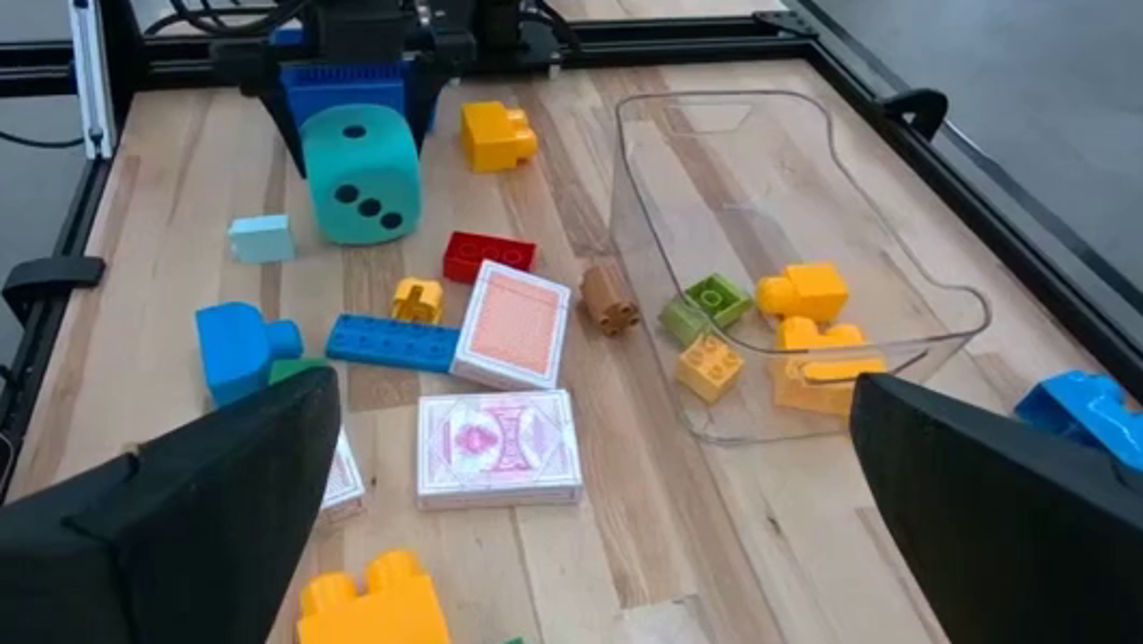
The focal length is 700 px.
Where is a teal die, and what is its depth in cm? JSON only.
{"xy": [358, 143], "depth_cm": 50.3}
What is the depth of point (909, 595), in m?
0.381
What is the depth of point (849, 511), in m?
0.414
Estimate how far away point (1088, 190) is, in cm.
230.8
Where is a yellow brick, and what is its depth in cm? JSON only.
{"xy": [709, 362], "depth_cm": 40.0}
